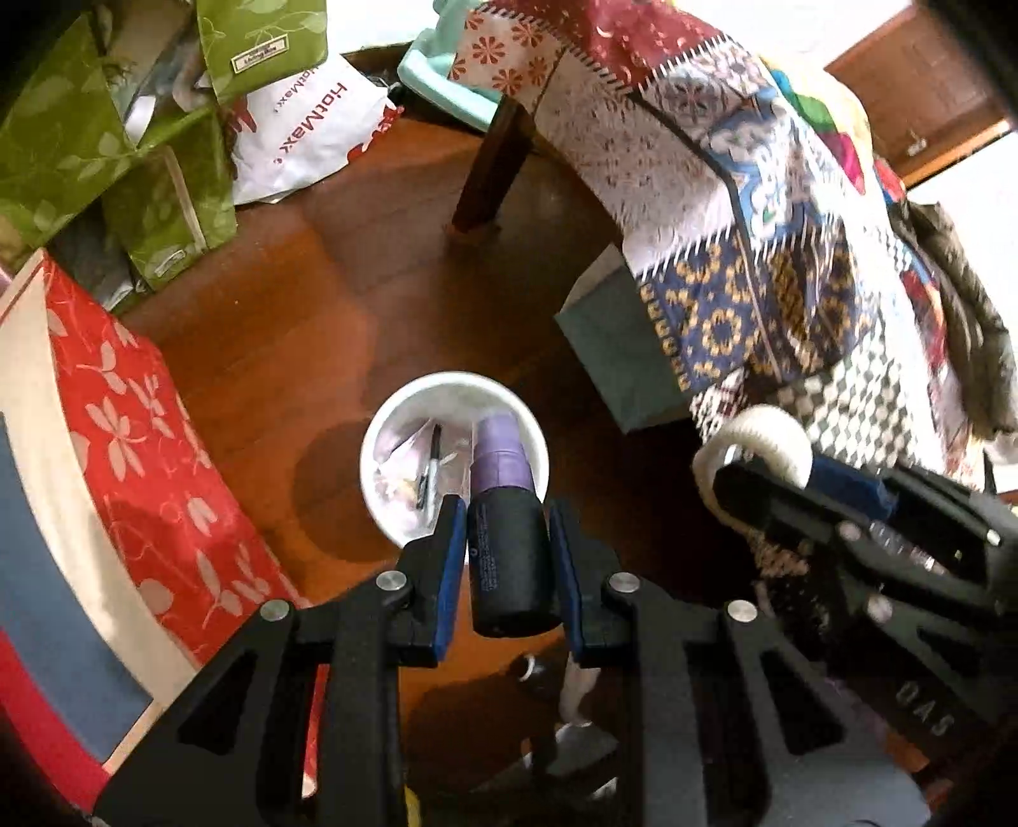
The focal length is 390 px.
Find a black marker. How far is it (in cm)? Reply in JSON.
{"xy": [431, 466], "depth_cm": 50.6}
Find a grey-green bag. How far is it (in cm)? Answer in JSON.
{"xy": [618, 357], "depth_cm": 59.1}
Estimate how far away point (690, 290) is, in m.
0.273
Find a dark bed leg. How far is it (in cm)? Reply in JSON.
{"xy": [490, 172], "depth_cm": 47.5}
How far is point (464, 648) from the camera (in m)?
0.502
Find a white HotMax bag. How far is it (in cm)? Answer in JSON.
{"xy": [306, 134], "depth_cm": 44.6}
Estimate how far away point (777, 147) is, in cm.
19.3
